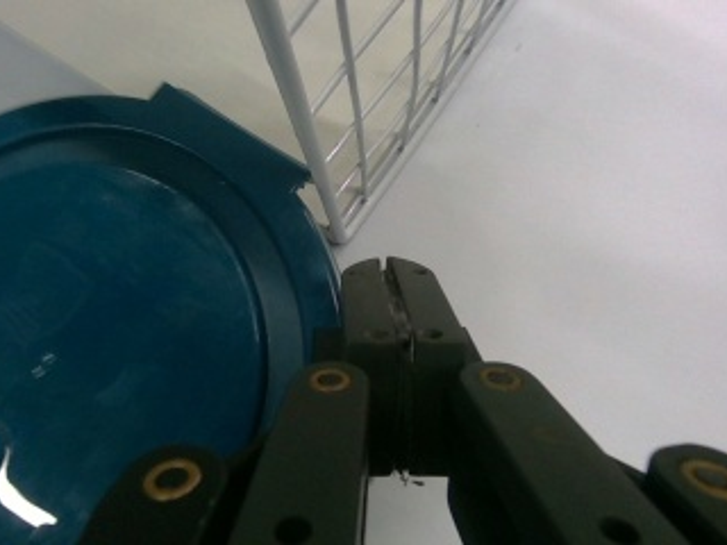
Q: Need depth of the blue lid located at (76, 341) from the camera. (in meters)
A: I'd estimate 0.096 metres.
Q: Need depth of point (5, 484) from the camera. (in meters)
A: I'd estimate 0.095 metres.
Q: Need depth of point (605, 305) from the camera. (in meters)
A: I'd estimate 0.180 metres.
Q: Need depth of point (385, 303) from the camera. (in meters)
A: I'd estimate 0.095 metres.
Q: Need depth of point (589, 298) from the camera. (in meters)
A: I'd estimate 0.181 metres.
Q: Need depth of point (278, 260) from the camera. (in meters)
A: I'd estimate 0.102 metres.
